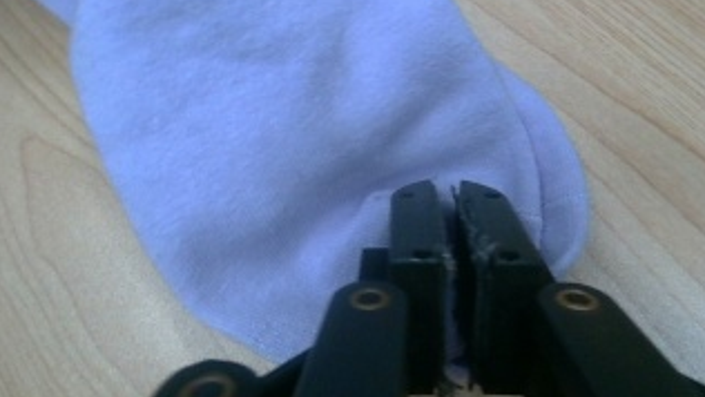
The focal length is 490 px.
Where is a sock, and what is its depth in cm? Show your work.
Pixel: (293, 85)
Endpoints: (117, 187), (465, 25)
Size in the image = sqrt((465 - 117)^2 + (187 - 25)^2) = 384 px
Actual size ≈ 8.5 cm
Distance = focal length * actual size / size in the image = 490 * 8.5 / 384 = 10.8 cm
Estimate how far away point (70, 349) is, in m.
0.110
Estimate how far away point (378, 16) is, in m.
0.116
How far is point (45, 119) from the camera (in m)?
0.130
